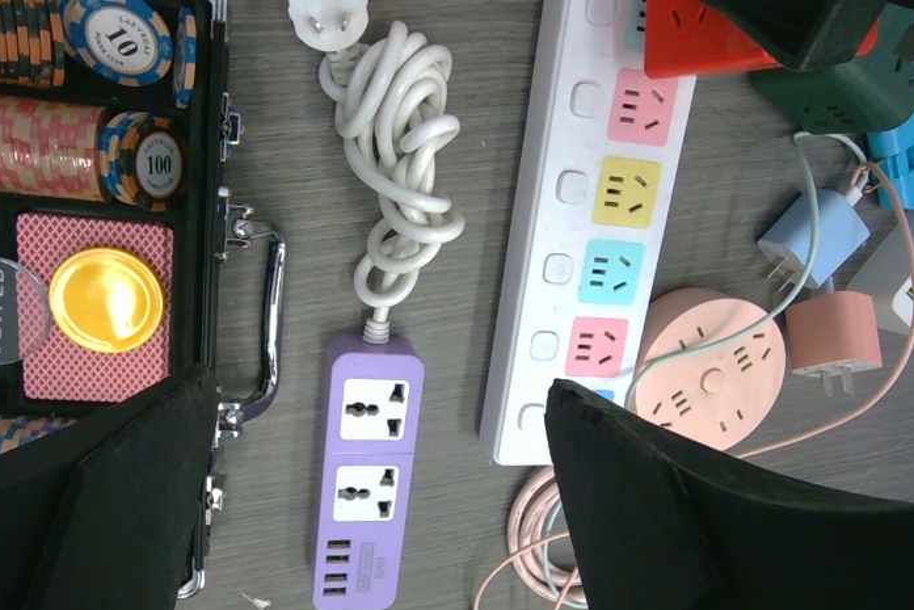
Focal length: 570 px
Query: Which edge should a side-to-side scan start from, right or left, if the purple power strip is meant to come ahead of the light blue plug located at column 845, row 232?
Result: left
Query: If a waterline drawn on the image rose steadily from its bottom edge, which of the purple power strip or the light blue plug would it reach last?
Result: the light blue plug
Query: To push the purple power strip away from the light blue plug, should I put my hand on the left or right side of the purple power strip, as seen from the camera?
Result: right
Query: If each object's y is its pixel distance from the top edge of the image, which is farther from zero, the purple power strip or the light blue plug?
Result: the purple power strip
